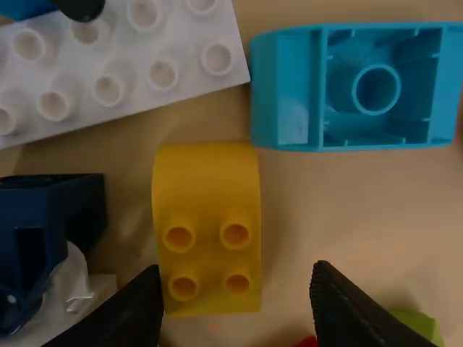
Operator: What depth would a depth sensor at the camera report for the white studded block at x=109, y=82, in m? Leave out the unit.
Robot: 0.081
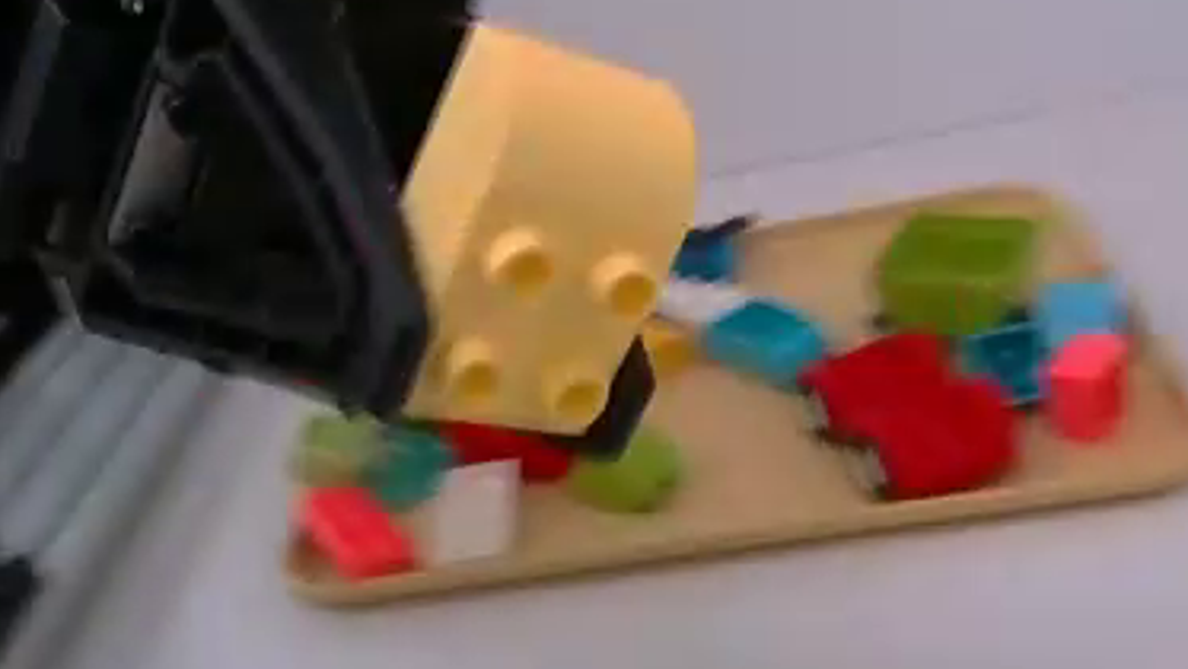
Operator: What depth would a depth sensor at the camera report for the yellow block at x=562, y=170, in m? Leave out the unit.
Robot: 0.156
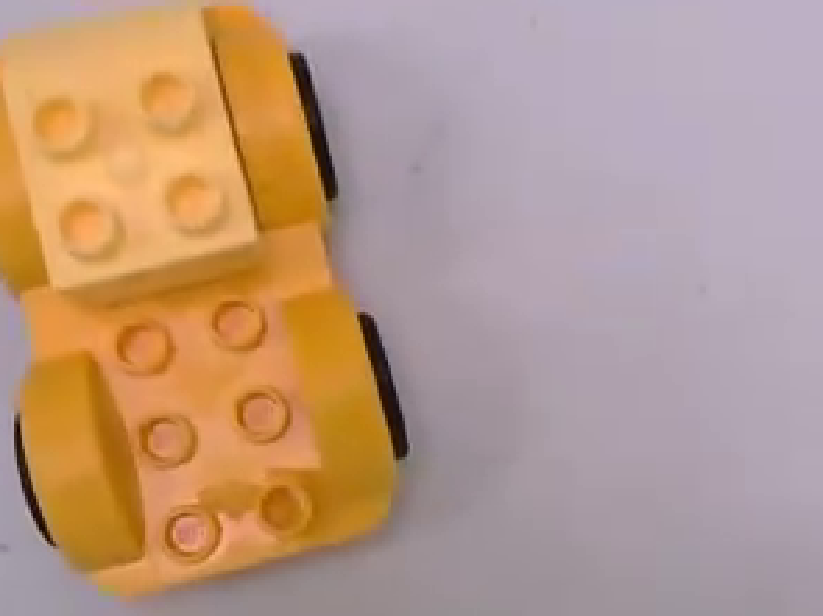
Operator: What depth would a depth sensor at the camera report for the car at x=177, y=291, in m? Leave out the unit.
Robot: 0.182
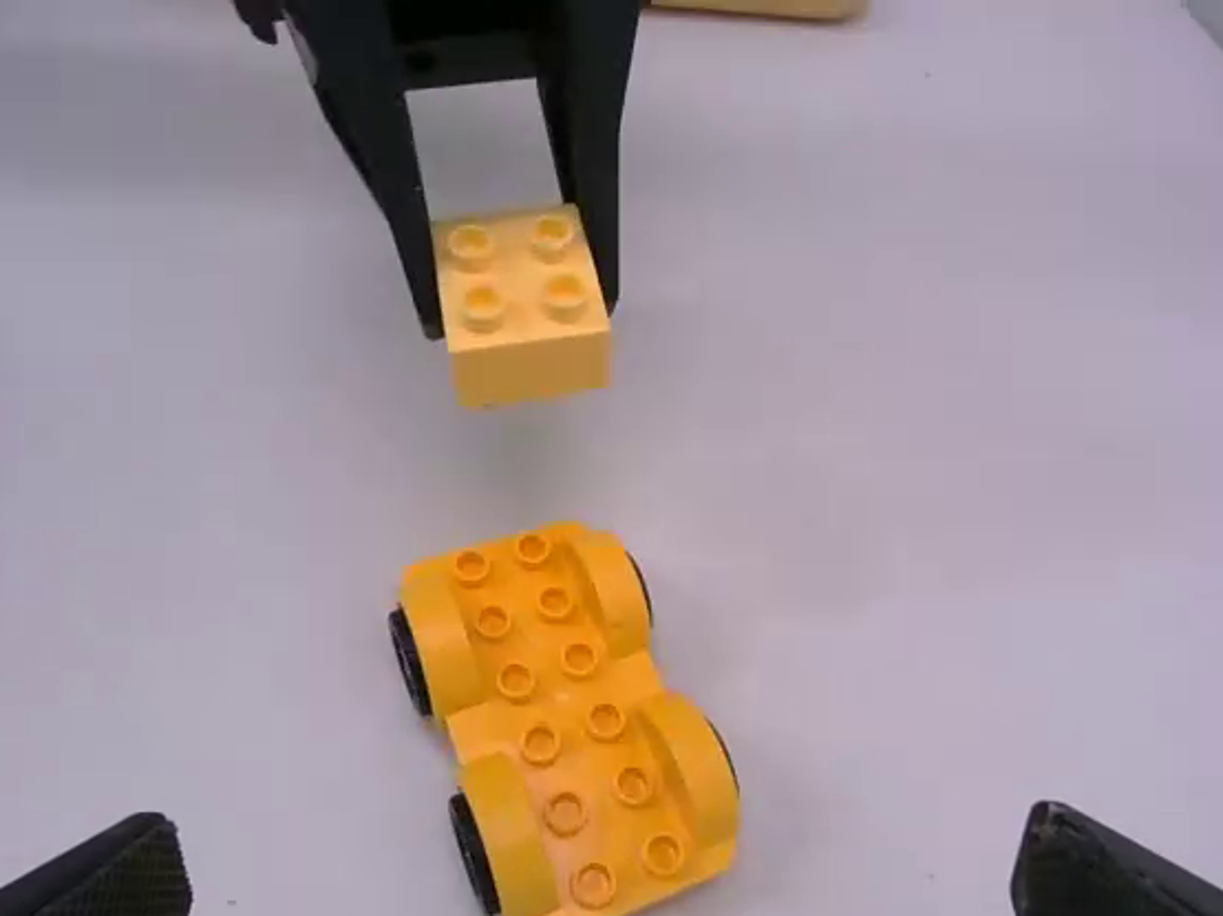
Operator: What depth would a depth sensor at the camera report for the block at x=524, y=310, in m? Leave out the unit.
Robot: 0.173
